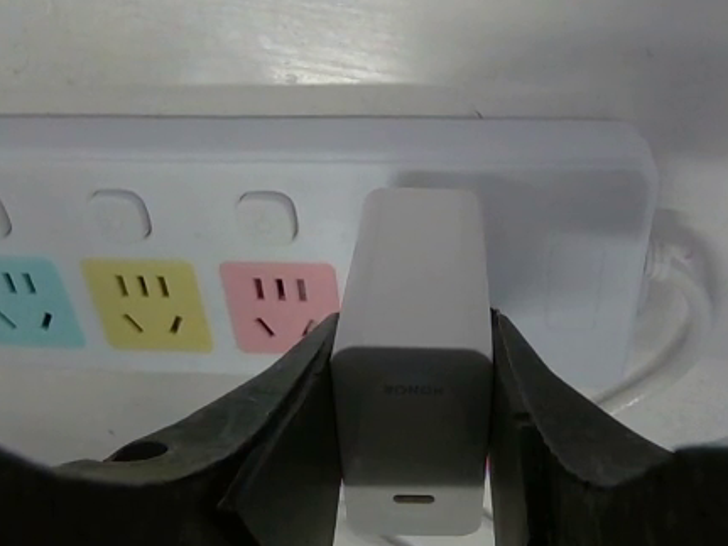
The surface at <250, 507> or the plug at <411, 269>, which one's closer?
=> Depth-wise, of the plug at <411, 269> and the surface at <250, 507>, the nearer is the surface at <250, 507>.
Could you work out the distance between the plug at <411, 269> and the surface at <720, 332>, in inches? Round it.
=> The actual distance between the plug at <411, 269> and the surface at <720, 332> is close to 5 in.
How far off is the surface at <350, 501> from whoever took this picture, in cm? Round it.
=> The surface at <350, 501> appears at a camera distance of 14 cm.
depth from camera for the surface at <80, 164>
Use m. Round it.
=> The surface at <80, 164> sits 0.18 m from the camera.
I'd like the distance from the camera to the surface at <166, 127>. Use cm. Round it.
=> The surface at <166, 127> appears at a camera distance of 19 cm.
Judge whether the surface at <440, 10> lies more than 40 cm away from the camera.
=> no
